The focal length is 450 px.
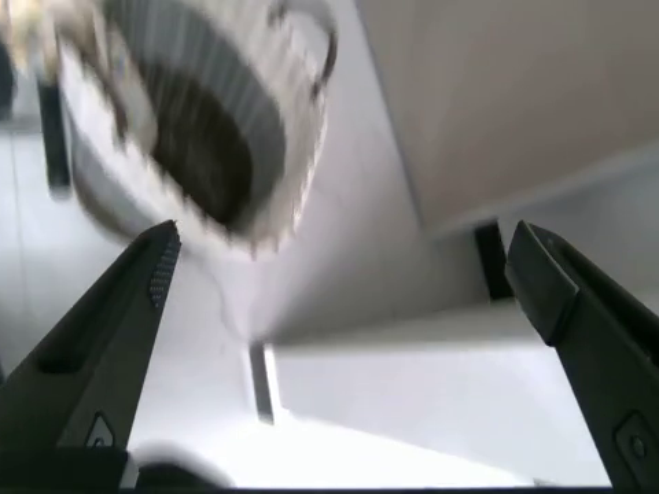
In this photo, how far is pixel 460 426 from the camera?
50.0cm

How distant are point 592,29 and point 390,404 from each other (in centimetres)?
80.7

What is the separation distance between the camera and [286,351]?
32.65 inches

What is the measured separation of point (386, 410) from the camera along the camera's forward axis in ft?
1.974

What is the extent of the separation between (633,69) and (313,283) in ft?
2.525

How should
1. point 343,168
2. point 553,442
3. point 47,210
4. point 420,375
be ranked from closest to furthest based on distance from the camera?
point 553,442 → point 420,375 → point 47,210 → point 343,168

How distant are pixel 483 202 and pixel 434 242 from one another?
21.4 centimetres

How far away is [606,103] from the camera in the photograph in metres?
0.891

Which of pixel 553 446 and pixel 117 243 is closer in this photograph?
pixel 553 446

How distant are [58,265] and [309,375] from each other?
1.696 feet

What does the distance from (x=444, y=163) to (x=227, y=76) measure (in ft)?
2.113

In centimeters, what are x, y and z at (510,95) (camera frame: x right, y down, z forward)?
(40.9, -34.5, 102.9)

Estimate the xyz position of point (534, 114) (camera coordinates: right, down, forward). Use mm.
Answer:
(452, -293, 1001)

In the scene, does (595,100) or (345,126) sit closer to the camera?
(595,100)

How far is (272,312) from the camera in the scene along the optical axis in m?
1.010

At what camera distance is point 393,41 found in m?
1.225

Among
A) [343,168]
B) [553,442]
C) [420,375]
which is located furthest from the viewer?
[343,168]

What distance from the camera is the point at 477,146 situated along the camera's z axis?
112.6 cm

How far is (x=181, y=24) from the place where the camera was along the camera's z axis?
77.8 centimetres

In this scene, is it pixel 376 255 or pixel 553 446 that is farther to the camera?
pixel 376 255

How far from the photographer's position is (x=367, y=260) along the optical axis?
117.6cm

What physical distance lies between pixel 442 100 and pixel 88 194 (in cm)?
87.0

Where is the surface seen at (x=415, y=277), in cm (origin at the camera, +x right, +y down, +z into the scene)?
(23.6, 8.6, 125.3)
